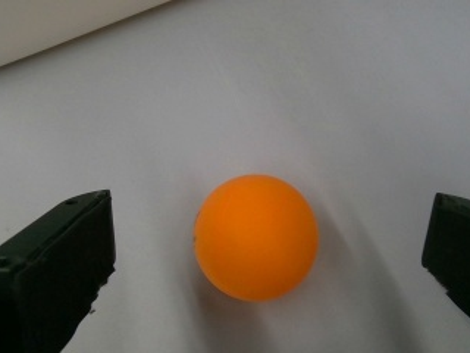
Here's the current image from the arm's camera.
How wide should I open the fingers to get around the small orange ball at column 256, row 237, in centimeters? 3.8 cm
